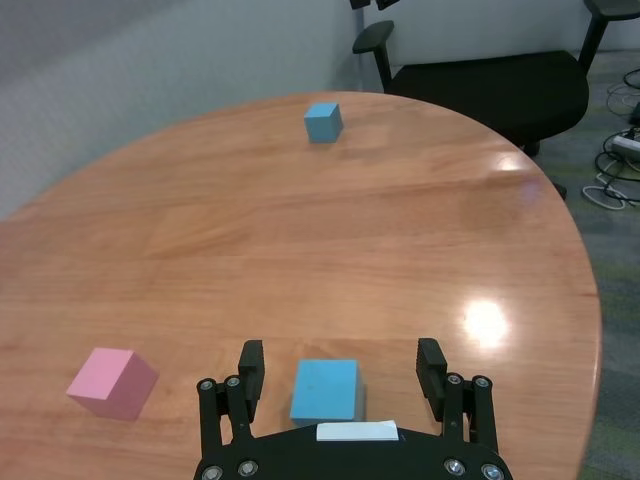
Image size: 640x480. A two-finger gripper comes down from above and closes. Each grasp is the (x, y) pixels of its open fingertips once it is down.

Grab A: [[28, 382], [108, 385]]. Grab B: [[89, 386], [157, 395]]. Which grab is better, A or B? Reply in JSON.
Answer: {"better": "B", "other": "finger_hits_object"}

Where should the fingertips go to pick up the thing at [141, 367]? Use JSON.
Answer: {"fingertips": [[86, 436], [163, 358]]}

